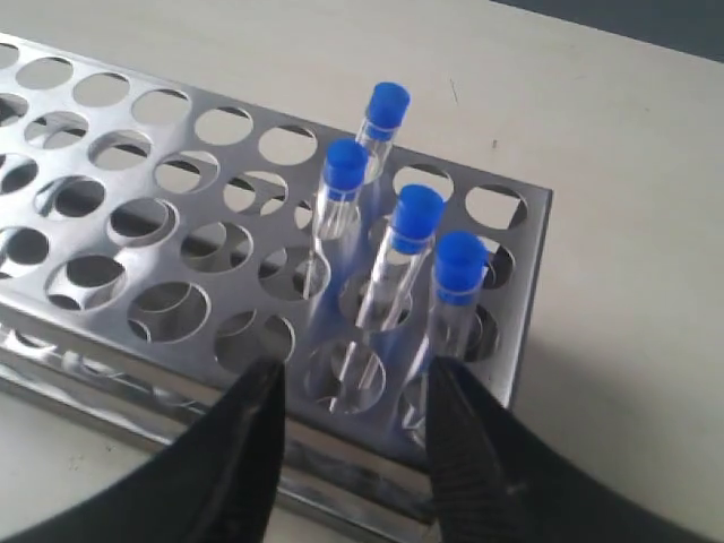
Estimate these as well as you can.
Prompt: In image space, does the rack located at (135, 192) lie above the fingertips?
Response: yes

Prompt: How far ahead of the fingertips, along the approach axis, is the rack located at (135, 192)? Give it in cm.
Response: 7.2 cm

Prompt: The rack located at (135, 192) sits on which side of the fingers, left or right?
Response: left

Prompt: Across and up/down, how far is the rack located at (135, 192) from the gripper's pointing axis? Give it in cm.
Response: 7.0 cm left and 2.6 cm up

